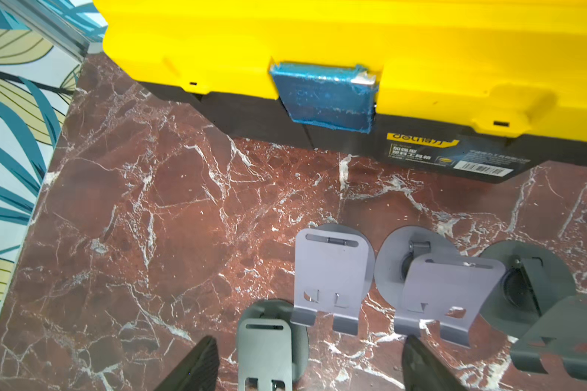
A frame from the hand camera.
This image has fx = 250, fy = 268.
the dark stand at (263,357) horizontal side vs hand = left
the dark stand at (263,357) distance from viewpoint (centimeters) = 25.5
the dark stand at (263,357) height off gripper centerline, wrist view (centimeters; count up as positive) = -15.5
